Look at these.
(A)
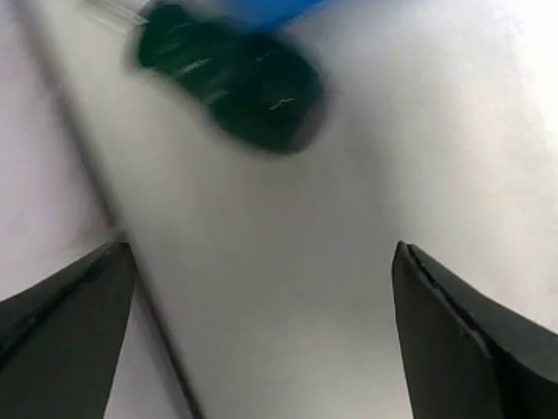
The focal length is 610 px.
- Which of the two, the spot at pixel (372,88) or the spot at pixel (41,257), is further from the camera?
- It's the spot at pixel (41,257).
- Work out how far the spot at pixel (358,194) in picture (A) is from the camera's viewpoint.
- Estimated at 19.8 cm.
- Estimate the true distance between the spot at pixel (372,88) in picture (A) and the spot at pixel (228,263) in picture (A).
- Straight line: 7.8 cm.
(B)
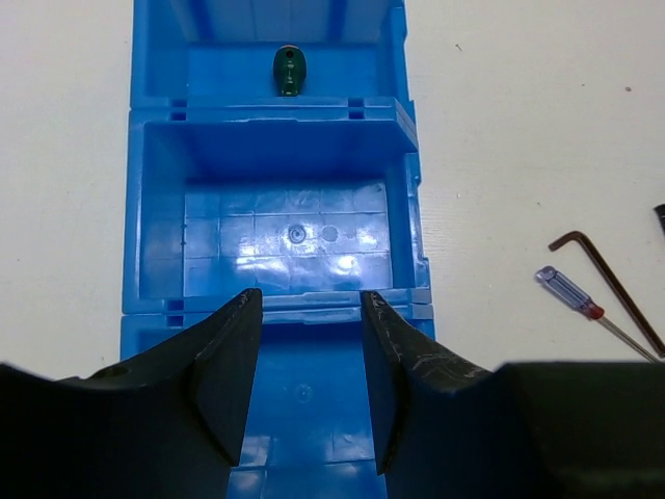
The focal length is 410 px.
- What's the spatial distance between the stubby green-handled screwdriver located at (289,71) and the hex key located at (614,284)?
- Close to 40.1 cm.
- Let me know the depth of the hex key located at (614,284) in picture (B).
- 42.3 cm.
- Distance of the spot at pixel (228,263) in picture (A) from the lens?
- Maybe 21.6 cm.
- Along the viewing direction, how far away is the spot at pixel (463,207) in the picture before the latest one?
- It's about 19.1 cm away.
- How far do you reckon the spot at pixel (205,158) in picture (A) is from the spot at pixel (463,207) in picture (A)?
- It's about 8.6 cm.
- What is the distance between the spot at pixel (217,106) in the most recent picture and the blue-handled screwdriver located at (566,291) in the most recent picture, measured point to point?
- Approximately 37.4 cm.
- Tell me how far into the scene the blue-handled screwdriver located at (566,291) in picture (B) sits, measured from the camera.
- Depth: 41.0 cm.
